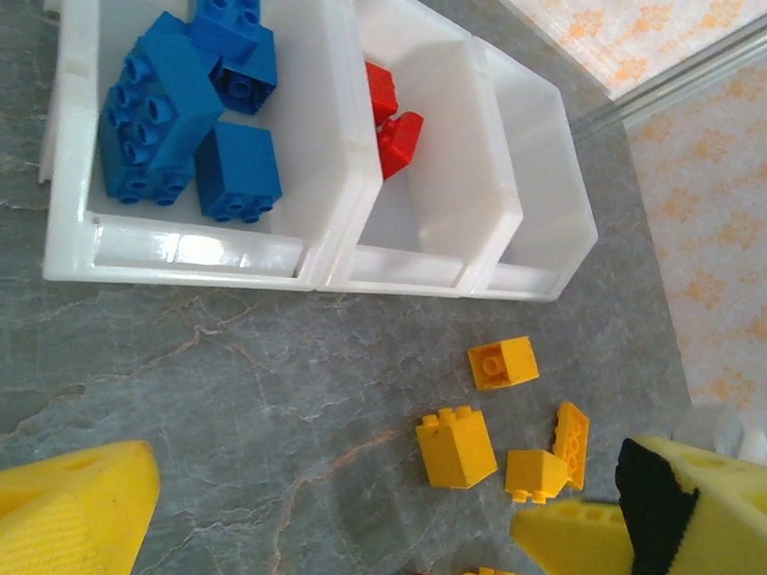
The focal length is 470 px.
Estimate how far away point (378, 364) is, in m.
0.299
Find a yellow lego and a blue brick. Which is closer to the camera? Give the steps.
Yellow lego: pixel (453, 440), depth ~ 28.1 cm
Blue brick: pixel (237, 176), depth ~ 23.1 cm
Compare the depths: 23.1 < 28.1
Closer to the camera: blue brick
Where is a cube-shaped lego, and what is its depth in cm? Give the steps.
Position in the image: (536, 473)
Edge pixels: (506, 477), (566, 477)
Apparent size = 566 - 506 = 60 px
Physical size ~ 4.2 cm
Depth = focal length * physical size / apparent size = 470 * 4.2 / 60 = 32.9 cm
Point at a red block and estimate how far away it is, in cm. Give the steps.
Position in the image: (398, 137)
Edge pixels: (386, 179), (405, 112)
Apparent size = sqrt((405 - 386)**2 + (179 - 112)**2) = 70 px
Physical size ~ 4.8 cm
Depth = focal length * physical size / apparent size = 470 * 4.8 / 70 = 32.2 cm
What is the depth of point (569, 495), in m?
0.391
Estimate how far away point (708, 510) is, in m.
0.067
